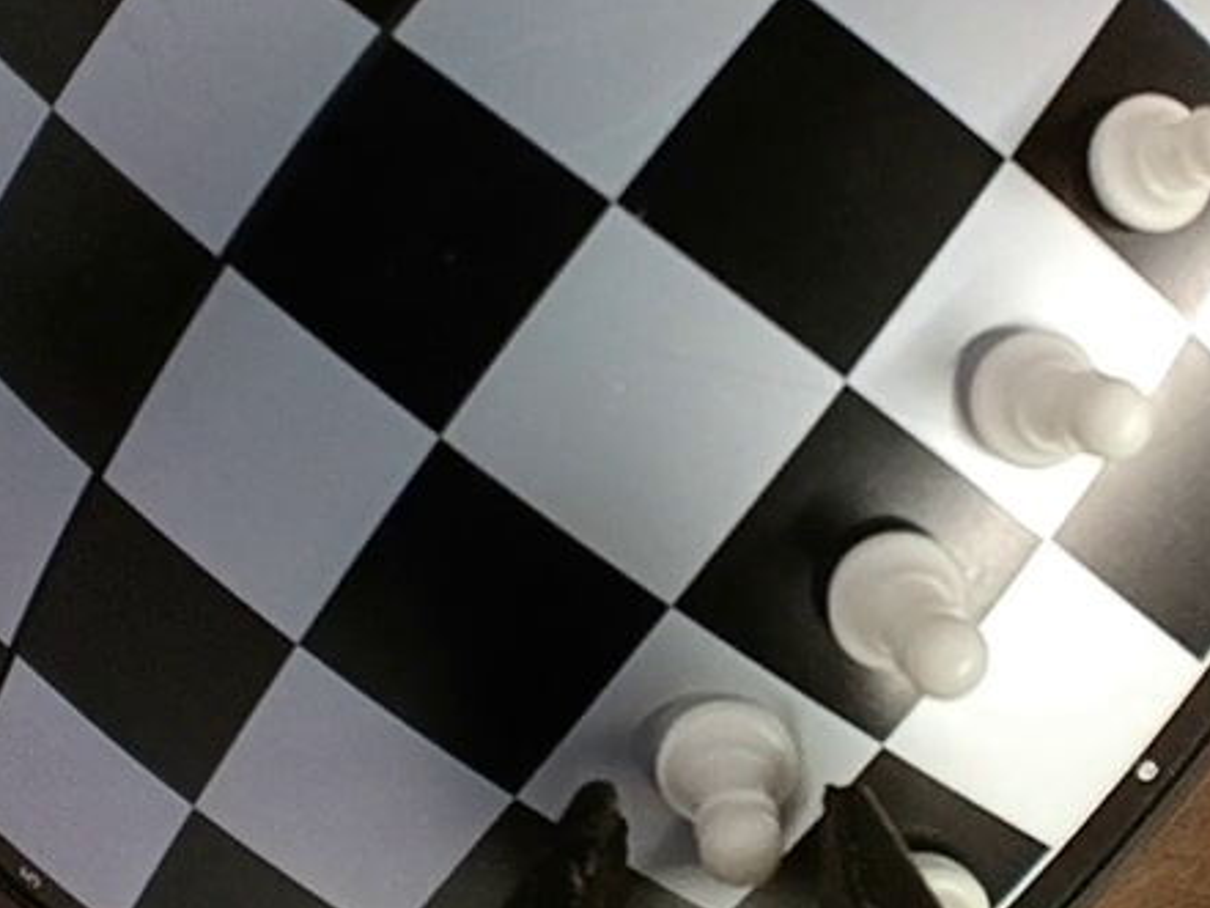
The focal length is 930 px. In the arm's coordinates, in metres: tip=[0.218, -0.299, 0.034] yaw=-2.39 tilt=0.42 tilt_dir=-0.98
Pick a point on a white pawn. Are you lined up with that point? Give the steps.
White pawn: at (1164, 157)
Where the gripper would land: (725, 828)
Gap right in the image ~ 0.047 m
Gap up in the image ~ 0.074 m
Image right, in the arm's axes = (cos(yaw), sin(yaw)) = (cos(-2.39), sin(-2.39)) = (-0.731, -0.683)
Image up, in the arm's axes = (-sin(yaw), cos(yaw)) = (0.683, -0.731)
Move = gap right * image right + gap up * image up = 0.047 * (-0.731, -0.683) + 0.074 * (0.683, -0.731) = (0.016, -0.086) m
New position = tip + move = (0.218, -0.299) + (0.016, -0.086) = (0.234, -0.385) m
Length of the move = sqrt(0.016**2 + (-0.086)**2) = 0.087 m
Lined up (within 0.02 m)? 0.087 >= 0.02, so no
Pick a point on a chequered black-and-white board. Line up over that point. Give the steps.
Chequered black-and-white board: at (451, 135)
Where the gripper would land: (725, 828)
Gap right in the image ~ -0.030 m
Gap up in the image ~ 0.075 m
Image right, in the arm's axes = (cos(yaw), sin(yaw)) = (cos(-2.39), sin(-2.39)) = (-0.731, -0.683)
Image up, in the arm's axes = (-sin(yaw), cos(yaw)) = (0.683, -0.731)
Move = gap right * image right + gap up * image up = -0.030 * (-0.731, -0.683) + 0.075 * (0.683, -0.731) = (0.073, -0.034) m
New position = tip + move = (0.218, -0.299) + (0.073, -0.034) = (0.291, -0.333) m
Length of the move = sqrt(0.073**2 + (-0.034)**2) = 0.081 m
Already lined up (within 0.02 m)? 0.081 >= 0.02, so no
